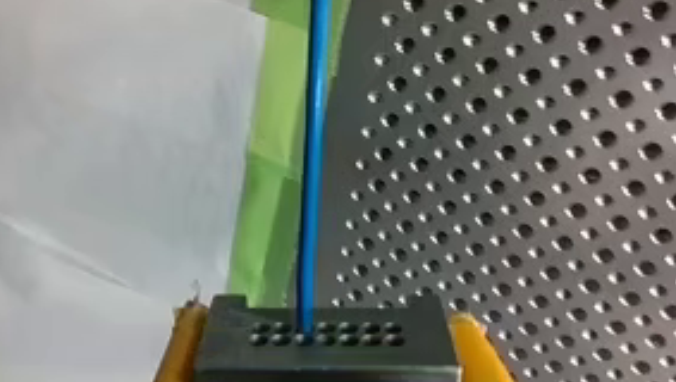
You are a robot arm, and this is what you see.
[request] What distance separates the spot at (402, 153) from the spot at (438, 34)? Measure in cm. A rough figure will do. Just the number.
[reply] 7
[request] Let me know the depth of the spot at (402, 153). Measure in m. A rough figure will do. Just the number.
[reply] 0.38
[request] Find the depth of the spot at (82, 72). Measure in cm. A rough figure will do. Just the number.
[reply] 44
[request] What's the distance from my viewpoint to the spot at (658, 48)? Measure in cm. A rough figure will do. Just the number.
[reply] 31
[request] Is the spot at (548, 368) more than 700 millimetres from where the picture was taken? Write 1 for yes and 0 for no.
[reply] 0
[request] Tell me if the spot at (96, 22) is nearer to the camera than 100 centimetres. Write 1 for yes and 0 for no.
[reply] 1
